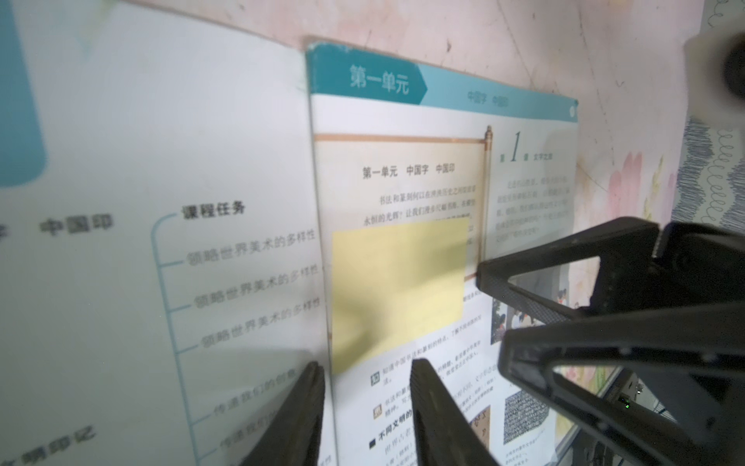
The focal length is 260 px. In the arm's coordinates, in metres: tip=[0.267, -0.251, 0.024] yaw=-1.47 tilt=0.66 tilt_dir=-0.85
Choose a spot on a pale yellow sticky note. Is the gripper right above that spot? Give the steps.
Pale yellow sticky note: pixel (399, 266)
Going straight down, the gripper lands at: (357, 363)
Gap right in the picture ≈ 0.019 m
Gap up in the picture ≈ 0.034 m
Picture right, in the arm's axes = (cos(yaw), sin(yaw)) = (cos(-1.47), sin(-1.47)) = (0.101, -0.995)
Picture up, in the arm's axes = (-sin(yaw), cos(yaw)) = (0.995, 0.101)
Move = gap right · picture right + gap up · picture up = 0.019 · (0.101, -0.995) + 0.034 · (0.995, 0.101) = (0.036, -0.015) m
New position = tip + move = (0.267, -0.251) + (0.036, -0.015) = (0.303, -0.266) m
Length of the move = √(0.036² + (-0.015)²) = 0.039 m
Lined up (within 0.02 m)? 0.039 ≥ 0.02, so no
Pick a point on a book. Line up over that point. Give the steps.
Book: pixel (198, 188)
Going straight down, the gripper lands at: (357, 363)
Gap right in the picture ≈ -0.049 m
Gap up in the picture ≈ 0.062 m
Picture right, in the arm's axes = (cos(yaw), sin(yaw)) = (cos(-1.47), sin(-1.47)) = (0.101, -0.995)
Picture up, in the arm's axes = (-sin(yaw), cos(yaw)) = (0.995, 0.101)
Move = gap right · picture right + gap up · picture up = -0.049 · (0.101, -0.995) + 0.062 · (0.995, 0.101) = (0.057, 0.055) m
New position = tip + move = (0.267, -0.251) + (0.057, 0.055) = (0.324, -0.196) m
Length of the move = √(0.057² + 0.055²) = 0.079 m
Lined up before the move (within 0.02 m)? 0.079 ≥ 0.02, so no
